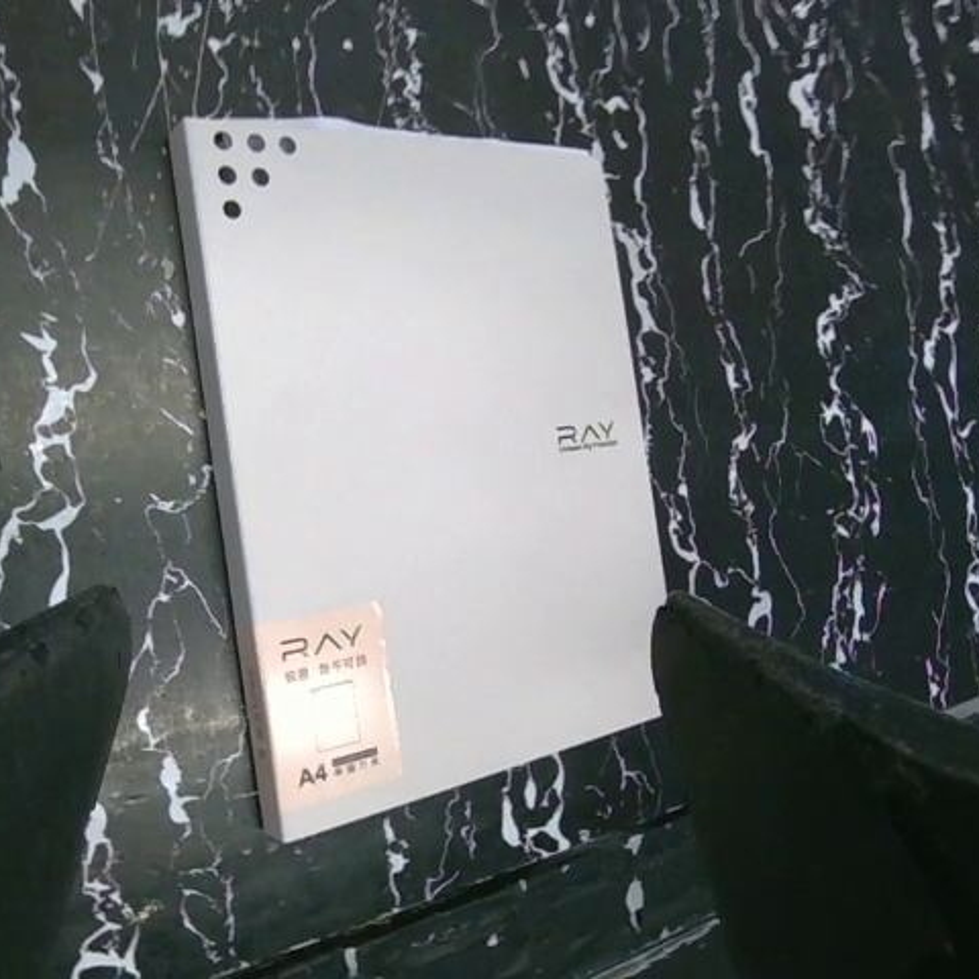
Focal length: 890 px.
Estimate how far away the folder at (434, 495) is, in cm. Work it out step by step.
True size ≈ 31.2 cm
Opposite edges: (385, 129), (473, 780)
Apparent size = √((473 - 385)² + (780 - 129)²) = 657 px
Distance from the camera = focal length × true size / apparent size = 890 × 31.2 / 657 = 42.3 cm
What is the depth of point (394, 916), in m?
0.417
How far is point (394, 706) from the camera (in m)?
0.400
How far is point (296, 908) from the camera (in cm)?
39.1
